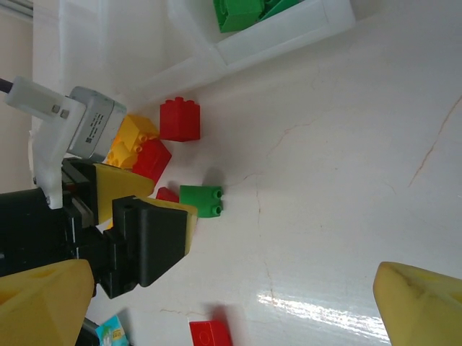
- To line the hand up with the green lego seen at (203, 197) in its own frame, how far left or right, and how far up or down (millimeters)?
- 29 millimeters left, 76 millimeters down
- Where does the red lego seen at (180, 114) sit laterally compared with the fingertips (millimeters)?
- 54 millimeters left
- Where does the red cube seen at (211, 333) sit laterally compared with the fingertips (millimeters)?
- 20 millimeters left
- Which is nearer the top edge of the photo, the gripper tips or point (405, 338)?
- the gripper tips
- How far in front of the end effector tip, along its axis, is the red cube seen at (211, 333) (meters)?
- 0.101 meters
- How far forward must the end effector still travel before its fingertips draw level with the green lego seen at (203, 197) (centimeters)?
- 17.1 centimeters
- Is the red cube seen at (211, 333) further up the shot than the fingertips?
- no
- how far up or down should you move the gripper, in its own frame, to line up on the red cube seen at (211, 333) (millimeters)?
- 184 millimeters down
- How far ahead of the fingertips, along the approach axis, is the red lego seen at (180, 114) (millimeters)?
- 221 millimeters
